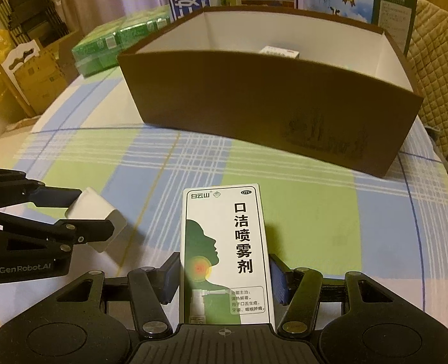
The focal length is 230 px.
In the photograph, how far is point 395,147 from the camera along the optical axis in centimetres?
19.6

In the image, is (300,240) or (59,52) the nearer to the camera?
(300,240)

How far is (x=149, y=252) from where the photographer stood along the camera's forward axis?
0.215 meters

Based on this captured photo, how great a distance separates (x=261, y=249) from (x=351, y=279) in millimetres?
58

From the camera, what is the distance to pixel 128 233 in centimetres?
23.1

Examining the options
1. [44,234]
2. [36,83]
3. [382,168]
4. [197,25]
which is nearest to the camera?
[44,234]

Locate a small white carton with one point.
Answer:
(280, 52)

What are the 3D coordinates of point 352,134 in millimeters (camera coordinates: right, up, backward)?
(129, 50, -214)

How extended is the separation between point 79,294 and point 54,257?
0.179 ft

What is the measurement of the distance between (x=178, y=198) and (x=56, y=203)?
0.128 meters

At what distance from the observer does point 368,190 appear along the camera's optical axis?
0.750 ft

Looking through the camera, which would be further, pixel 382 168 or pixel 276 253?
pixel 382 168

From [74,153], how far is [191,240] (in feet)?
1.015

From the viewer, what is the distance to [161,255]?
0.212m

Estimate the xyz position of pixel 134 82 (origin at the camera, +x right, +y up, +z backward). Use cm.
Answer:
(-11.6, 13.2, -27.8)

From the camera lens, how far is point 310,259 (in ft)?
0.633

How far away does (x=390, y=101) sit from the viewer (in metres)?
0.163

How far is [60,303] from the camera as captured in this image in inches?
2.18
